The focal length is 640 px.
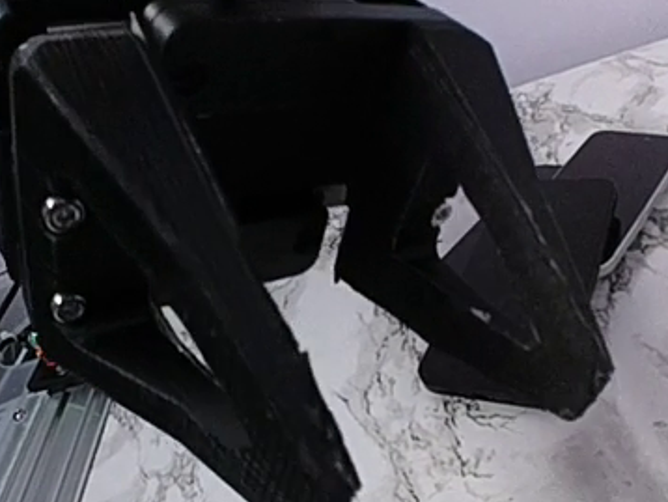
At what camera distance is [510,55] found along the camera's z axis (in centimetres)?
65.4

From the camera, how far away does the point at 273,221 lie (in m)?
0.144

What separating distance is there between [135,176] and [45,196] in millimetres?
28

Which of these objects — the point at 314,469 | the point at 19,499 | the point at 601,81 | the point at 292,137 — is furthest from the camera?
the point at 601,81

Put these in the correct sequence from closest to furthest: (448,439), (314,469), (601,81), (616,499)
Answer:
1. (314,469)
2. (616,499)
3. (448,439)
4. (601,81)

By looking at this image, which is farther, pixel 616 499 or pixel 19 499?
pixel 19 499

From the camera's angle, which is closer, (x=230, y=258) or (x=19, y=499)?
(x=230, y=258)

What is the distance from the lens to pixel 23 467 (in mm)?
350

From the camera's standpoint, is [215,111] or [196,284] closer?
[196,284]

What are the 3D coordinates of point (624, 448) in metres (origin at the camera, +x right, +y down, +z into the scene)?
(0.114, 0.075, 0.225)

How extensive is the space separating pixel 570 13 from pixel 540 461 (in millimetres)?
553

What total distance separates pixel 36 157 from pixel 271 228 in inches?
2.40

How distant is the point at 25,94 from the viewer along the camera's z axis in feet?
0.292

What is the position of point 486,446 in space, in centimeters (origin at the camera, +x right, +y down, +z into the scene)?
(6.4, 8.0, 25.3)

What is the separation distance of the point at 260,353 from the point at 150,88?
4.3 centimetres

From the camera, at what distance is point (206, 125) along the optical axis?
0.120 m

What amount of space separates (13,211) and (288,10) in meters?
0.069

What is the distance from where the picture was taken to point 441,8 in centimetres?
62.8

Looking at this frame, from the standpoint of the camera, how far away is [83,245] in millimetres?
108

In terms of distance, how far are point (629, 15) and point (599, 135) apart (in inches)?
13.18

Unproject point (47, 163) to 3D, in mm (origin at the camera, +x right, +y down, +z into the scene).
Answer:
(-45, -14, 93)

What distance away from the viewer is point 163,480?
30.1 cm

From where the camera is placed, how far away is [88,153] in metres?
0.085
